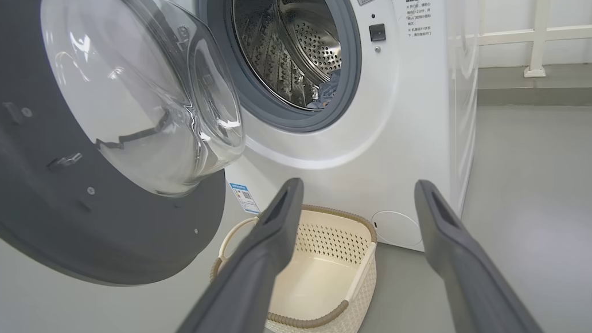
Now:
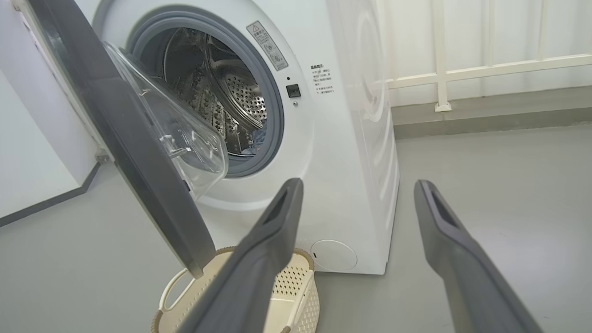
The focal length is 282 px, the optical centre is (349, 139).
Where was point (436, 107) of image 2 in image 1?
[526, 71]
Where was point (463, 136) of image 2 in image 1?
[553, 109]
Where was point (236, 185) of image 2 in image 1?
[295, 141]
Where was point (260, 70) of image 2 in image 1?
[340, 4]
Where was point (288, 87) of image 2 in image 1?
[372, 28]
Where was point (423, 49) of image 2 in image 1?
[519, 0]
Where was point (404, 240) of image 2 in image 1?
[476, 220]
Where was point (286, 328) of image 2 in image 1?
[344, 302]
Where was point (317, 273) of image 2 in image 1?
[378, 245]
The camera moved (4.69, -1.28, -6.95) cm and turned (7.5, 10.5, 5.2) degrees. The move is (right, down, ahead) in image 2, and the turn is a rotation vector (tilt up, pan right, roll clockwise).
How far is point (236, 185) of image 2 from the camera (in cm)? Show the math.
In image 1: (295, 141)
Lens distortion: small
Without the rotation = (295, 141) rotated by (-7.5, -10.5, -5.2) degrees = (240, 187)
Shift in x = 240 - 236 = 4 px, too small to triangulate
Depth ≈ 59.0 cm
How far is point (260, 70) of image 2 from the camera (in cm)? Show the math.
In image 1: (340, 4)
Lens distortion: small
Without the rotation = (340, 4) rotated by (-7.5, -10.5, -5.2) degrees = (279, 48)
Shift in y = 48 - 70 = -22 px
Pixels from centre = 48 - 139 = -91 px
Depth = (focal length × move down - pixels from centre × move ahead) / shift = (282 × (-1.28) - (-91) × (-6.95)) / (-22) = (-360.96 - 632.45) / (-22) = -993.41 / (-22) = 45.2 cm
